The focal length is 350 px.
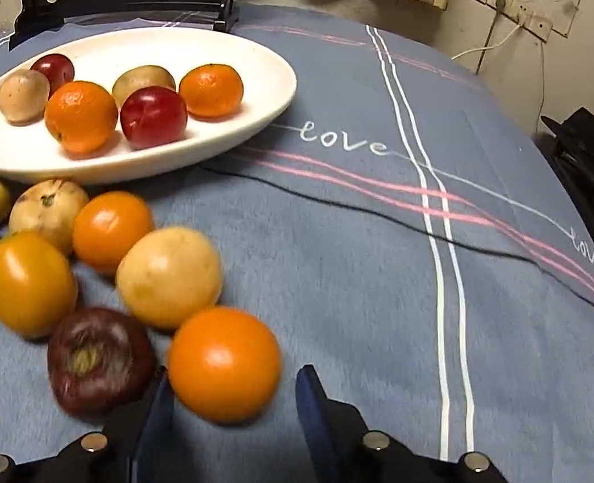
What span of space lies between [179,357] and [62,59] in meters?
0.268

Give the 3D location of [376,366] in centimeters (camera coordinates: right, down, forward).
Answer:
(3.5, 5.1, 13.6)

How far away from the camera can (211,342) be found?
0.319 ft

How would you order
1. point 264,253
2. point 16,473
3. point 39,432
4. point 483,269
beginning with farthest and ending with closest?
point 483,269, point 264,253, point 39,432, point 16,473

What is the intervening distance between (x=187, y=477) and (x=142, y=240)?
0.085 metres

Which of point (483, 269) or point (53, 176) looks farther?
point (483, 269)

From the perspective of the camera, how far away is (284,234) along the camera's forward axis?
0.172 meters

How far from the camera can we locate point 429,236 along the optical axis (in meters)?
0.192

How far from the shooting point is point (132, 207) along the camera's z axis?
0.416 feet

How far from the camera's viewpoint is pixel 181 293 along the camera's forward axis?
4.34 inches

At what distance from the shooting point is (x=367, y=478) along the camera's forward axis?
0.214 ft

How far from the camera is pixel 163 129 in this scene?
173 millimetres

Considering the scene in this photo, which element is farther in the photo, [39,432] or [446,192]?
[446,192]

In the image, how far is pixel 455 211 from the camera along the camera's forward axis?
20.9 cm

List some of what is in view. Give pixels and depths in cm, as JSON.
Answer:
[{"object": "blue cloth", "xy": [355, 268], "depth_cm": 16.7}, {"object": "pale round fruit", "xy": [169, 277], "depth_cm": 10.9}, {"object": "white oval dish", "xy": [13, 154], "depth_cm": 17.2}, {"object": "yellow fruit", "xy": [32, 289], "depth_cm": 9.6}, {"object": "dark red wrinkled fruit", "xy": [97, 358], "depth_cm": 9.5}, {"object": "orange", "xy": [223, 364], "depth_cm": 9.4}]

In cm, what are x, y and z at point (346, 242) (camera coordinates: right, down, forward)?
(2.5, 0.0, 17.7)

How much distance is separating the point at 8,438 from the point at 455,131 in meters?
0.384

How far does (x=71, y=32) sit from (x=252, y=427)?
551mm
